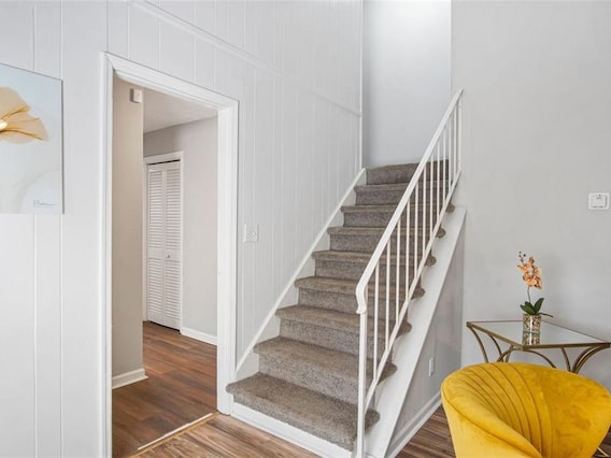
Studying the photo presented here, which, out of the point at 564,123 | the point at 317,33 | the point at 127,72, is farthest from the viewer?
the point at 317,33

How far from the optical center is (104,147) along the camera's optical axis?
1.92 meters

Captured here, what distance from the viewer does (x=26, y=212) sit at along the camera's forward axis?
1652mm

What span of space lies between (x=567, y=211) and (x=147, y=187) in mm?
4517

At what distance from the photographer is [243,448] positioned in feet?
7.27

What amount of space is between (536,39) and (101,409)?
3687 millimetres

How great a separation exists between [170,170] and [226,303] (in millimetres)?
2787

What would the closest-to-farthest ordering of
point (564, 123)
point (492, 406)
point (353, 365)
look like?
1. point (492, 406)
2. point (353, 365)
3. point (564, 123)

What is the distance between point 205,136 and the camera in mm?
4359

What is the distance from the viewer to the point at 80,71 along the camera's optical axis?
1.82 metres

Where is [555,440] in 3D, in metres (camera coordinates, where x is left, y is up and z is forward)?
(-0.92, -0.78, 1.46)

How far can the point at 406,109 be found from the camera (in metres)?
4.27

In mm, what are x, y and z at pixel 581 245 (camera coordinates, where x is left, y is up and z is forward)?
(-1904, -115, 2740)

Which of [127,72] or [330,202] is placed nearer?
[127,72]

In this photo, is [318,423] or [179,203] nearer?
[318,423]

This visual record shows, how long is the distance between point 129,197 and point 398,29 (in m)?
3.31

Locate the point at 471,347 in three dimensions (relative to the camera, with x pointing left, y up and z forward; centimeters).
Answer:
(-133, -95, 317)

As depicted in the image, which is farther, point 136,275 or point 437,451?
point 136,275

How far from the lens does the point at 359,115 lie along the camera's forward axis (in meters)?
3.93

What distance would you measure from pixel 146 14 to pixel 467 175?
8.35ft

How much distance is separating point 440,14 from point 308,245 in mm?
2769

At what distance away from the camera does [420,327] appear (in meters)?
2.47

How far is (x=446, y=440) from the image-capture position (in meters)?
2.34
